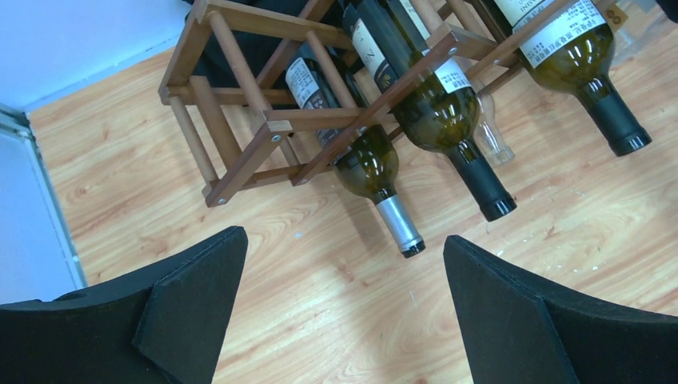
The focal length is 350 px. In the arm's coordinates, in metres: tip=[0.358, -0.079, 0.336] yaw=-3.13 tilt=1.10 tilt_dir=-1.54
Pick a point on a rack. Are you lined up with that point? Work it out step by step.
Rack: at (276, 120)
Where the gripper would land if lowered vertically: (355, 262)
Error right in the picture ≈ -0.053 m
Error up in the picture ≈ 0.090 m
Picture right, in the arm's axes = (cos(yaw), sin(yaw)) = (cos(-3.13), sin(-3.13)) = (-1.000, -0.012)
Picture up, in the arm's axes = (-sin(yaw), cos(yaw)) = (0.012, -1.000)
Move = error right * picture right + error up * picture up = -0.053 * (-1.000, -0.012) + 0.090 * (0.012, -1.000) = (0.054, -0.089) m
New position = tip + move = (0.358, -0.079) + (0.054, -0.089) = (0.412, -0.168) m
Distance to move = sqrt(0.054^2 + (-0.089)^2) = 0.104 m
Lined up (within 0.02 m)? 0.104 >= 0.02, so no
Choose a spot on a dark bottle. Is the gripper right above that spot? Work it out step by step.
Dark bottle: at (566, 55)
Where the gripper would land if lowered vertically: (355, 262)
Error right in the picture ≈ 0.196 m
Error up in the picture ≈ 0.186 m
Picture right, in the arm's axes = (cos(yaw), sin(yaw)) = (cos(-3.13), sin(-3.13)) = (-1.000, -0.012)
Picture up, in the arm's axes = (-sin(yaw), cos(yaw)) = (0.012, -1.000)
Move = error right * picture right + error up * picture up = 0.196 * (-1.000, -0.012) + 0.186 * (0.012, -1.000) = (-0.194, -0.188) m
New position = tip + move = (0.358, -0.079) + (-0.194, -0.188) = (0.164, -0.267) m
Distance to move = sqrt((-0.194)^2 + (-0.188)^2) = 0.270 m
Lined up (within 0.02 m)? 0.270 >= 0.02, so no
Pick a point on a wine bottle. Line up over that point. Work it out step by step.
Wine bottle: at (365, 166)
Where the gripper would land if lowered vertically: (355, 262)
Error right in the picture ≈ 0.011 m
Error up in the picture ≈ 0.101 m
Picture right, in the arm's axes = (cos(yaw), sin(yaw)) = (cos(-3.13), sin(-3.13)) = (-1.000, -0.012)
Picture up, in the arm's axes = (-sin(yaw), cos(yaw)) = (0.012, -1.000)
Move = error right * picture right + error up * picture up = 0.011 * (-1.000, -0.012) + 0.101 * (0.012, -1.000) = (-0.010, -0.101) m
New position = tip + move = (0.358, -0.079) + (-0.010, -0.101) = (0.348, -0.180) m
Distance to move = sqrt((-0.010)^2 + (-0.101)^2) = 0.101 m
Lined up before the move (within 0.02 m)? 0.101 >= 0.02, so no
